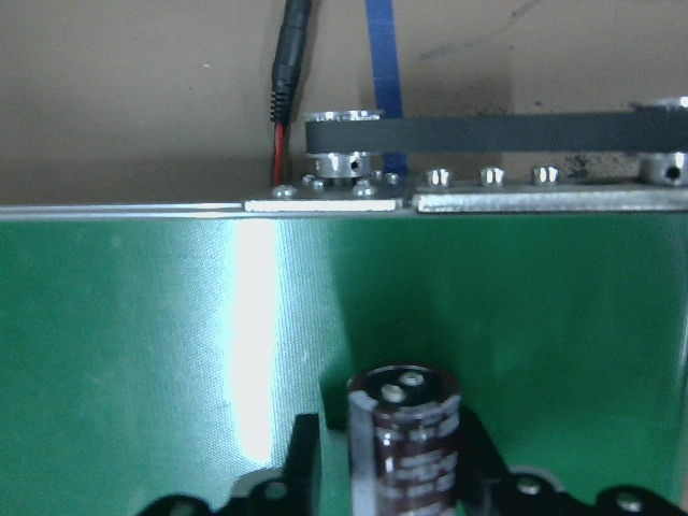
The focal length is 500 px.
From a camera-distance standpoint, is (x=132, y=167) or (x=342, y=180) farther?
(x=132, y=167)

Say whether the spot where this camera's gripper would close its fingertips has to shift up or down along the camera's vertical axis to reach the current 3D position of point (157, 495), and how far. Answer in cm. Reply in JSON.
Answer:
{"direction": "down", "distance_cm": 2.9}

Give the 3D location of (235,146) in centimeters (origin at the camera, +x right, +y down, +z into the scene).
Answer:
(-4.9, -4.6, 21.3)

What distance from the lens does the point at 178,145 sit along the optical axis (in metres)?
0.22

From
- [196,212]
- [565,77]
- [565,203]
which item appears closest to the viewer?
[565,203]

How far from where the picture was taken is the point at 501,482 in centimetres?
11.3

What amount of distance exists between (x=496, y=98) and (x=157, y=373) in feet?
0.52

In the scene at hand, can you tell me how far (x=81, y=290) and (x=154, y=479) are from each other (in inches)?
2.94

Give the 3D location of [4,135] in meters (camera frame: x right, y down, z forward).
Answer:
(-0.162, -0.056, 0.232)

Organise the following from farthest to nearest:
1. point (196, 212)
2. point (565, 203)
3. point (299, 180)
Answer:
point (299, 180)
point (196, 212)
point (565, 203)

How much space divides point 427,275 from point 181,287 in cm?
7.9

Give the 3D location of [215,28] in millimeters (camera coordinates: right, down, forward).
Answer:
(-55, -92, 201)

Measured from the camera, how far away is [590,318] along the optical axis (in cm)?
13.9

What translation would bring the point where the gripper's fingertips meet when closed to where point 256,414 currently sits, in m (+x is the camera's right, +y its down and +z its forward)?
(-0.043, -0.006, 0.008)

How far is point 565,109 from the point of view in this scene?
0.612ft

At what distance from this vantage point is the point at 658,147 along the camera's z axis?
0.408 ft

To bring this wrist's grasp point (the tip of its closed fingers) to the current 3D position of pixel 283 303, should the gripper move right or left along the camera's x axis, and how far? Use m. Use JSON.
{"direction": "left", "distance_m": 0.032}

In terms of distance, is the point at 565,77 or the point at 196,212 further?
the point at 565,77

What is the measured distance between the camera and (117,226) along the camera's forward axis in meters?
0.16

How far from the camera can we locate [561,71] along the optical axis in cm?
18.3

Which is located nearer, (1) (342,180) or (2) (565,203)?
(2) (565,203)

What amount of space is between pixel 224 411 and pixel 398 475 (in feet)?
0.23

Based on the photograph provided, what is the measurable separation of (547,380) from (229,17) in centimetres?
17.8

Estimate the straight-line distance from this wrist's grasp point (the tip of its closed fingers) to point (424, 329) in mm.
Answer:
41

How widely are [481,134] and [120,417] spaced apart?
15.6 cm

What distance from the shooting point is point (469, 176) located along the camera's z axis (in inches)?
7.83

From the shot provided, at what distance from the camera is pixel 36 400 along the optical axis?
18.4 cm
